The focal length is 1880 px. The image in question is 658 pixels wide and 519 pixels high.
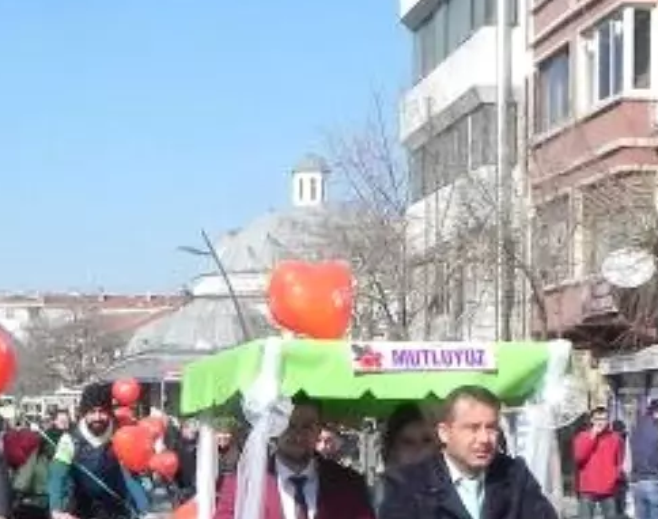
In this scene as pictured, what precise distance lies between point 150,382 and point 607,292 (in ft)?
46.9

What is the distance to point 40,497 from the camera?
602 inches

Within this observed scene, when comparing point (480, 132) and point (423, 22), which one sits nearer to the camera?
point (480, 132)

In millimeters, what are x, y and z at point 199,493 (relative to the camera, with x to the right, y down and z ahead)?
(-686, 1236, 9889)

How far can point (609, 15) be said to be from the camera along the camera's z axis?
3497 centimetres

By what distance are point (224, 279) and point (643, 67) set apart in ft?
62.9

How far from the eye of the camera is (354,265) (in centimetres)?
3871

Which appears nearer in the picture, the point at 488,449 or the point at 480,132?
the point at 488,449

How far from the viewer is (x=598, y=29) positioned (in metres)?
35.6

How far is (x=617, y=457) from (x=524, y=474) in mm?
14208

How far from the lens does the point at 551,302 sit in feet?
117

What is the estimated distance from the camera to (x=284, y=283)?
874 centimetres

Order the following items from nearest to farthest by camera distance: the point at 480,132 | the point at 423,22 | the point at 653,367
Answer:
the point at 653,367
the point at 480,132
the point at 423,22

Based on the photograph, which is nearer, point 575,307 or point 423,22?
point 575,307

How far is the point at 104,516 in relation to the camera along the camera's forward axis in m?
13.3

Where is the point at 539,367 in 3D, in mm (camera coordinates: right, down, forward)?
(848, 435, 7579)

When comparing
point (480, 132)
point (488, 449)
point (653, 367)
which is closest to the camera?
point (488, 449)

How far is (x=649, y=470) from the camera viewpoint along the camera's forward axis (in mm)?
20330

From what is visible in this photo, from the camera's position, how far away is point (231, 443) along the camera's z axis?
11402mm

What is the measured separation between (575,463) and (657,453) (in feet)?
3.77

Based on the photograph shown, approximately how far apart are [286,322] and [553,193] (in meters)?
26.4

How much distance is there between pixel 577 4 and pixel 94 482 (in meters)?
25.2

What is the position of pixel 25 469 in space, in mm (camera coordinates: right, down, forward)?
(-2504, 1728, 15466)
